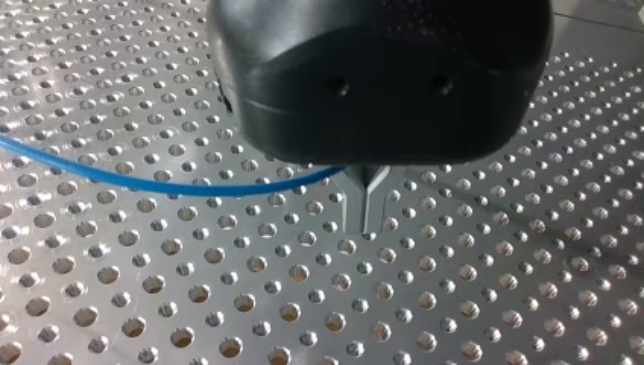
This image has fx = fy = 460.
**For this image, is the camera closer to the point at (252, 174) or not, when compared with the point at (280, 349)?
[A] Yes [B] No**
[B]

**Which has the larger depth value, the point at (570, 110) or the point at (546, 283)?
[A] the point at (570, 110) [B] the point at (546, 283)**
[A]

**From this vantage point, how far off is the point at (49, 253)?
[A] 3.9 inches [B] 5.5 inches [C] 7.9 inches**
[C]

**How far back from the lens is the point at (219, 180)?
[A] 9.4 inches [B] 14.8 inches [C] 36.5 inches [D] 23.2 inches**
[A]

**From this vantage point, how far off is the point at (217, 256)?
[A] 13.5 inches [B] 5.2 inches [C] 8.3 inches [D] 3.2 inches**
[C]

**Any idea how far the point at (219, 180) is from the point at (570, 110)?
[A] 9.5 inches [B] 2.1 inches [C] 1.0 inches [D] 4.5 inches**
[A]

